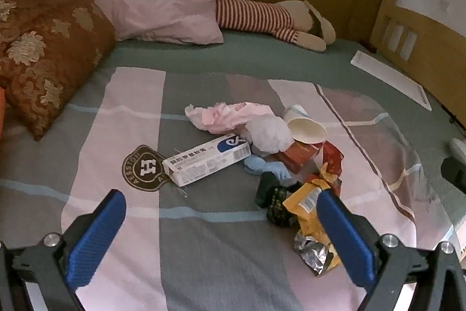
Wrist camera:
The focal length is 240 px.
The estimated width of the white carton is 49 mm.
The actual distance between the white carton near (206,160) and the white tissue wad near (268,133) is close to 100 mm.
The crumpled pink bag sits 399 mm from the camera.
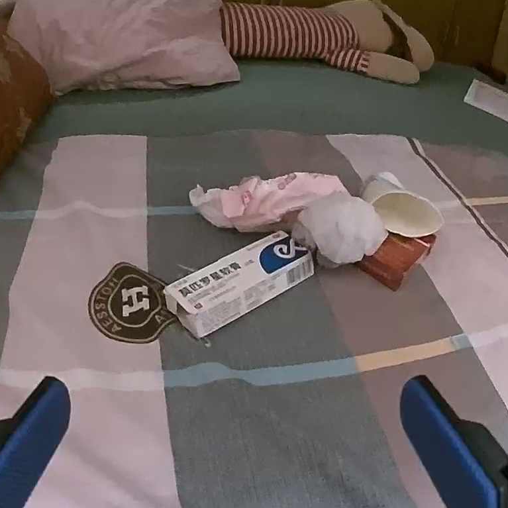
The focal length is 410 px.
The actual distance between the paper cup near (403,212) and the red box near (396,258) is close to 53 mm.
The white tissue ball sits 337 mm from the camera.
